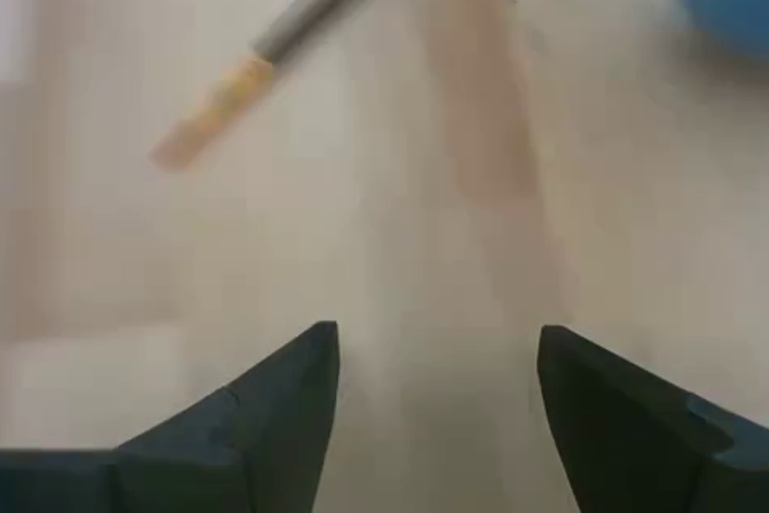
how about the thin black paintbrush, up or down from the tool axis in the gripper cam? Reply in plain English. Move up in the image.
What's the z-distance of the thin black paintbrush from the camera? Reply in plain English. It's roughly 15.2 cm from the lens.
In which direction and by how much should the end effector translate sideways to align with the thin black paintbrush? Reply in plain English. Looks like 4.0 cm to the left.
